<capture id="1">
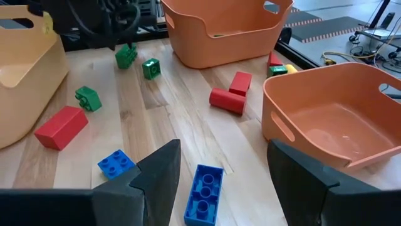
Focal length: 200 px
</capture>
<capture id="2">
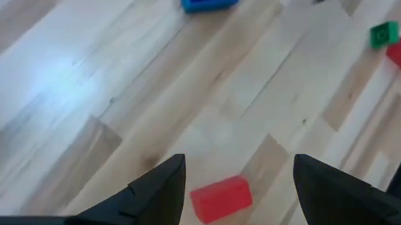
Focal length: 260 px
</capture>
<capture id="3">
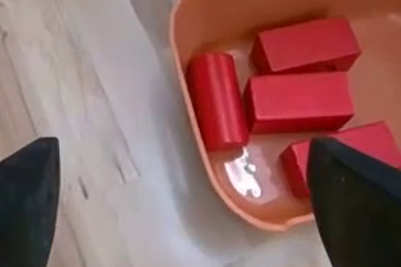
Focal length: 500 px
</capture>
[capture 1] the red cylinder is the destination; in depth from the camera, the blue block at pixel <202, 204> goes farther
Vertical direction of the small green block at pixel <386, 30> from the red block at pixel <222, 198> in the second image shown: up
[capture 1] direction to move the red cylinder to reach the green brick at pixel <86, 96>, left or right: left
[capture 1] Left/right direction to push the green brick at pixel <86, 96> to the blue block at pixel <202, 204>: right.
